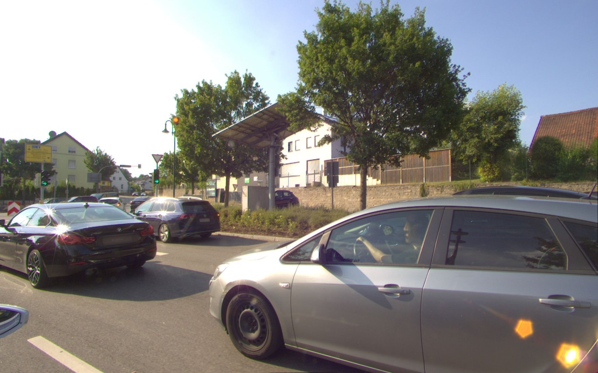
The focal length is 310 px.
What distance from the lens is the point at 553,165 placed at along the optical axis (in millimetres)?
18237

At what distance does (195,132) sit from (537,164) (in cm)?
2019

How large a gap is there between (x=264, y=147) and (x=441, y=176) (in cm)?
1493

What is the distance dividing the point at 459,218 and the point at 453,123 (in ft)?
26.5

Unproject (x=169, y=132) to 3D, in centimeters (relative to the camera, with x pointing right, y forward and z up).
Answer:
(-946, 2225, 421)

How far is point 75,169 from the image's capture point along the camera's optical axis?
5954 cm

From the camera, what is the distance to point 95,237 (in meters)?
5.06

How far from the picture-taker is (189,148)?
53.5ft

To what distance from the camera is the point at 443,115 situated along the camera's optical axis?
847 centimetres

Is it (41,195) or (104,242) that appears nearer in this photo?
(104,242)

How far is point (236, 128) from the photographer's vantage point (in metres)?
13.8

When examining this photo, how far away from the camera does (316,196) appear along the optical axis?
31.5 meters

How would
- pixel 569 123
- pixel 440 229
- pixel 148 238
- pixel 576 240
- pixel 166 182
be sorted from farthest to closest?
pixel 166 182
pixel 569 123
pixel 148 238
pixel 440 229
pixel 576 240

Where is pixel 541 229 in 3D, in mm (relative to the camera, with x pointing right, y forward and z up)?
(1595, 2016, -235)

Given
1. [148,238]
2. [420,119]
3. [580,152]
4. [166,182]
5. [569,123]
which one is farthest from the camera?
[166,182]

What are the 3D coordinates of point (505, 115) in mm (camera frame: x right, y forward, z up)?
(13858, 20504, 4946)

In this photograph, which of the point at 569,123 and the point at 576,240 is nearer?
the point at 576,240

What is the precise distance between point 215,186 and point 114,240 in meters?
44.2

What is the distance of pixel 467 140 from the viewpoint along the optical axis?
20.6 metres

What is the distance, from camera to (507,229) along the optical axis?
192 centimetres

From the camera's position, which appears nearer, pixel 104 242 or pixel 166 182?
pixel 104 242

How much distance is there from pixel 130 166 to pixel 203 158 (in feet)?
138

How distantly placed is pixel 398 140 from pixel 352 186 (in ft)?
60.5
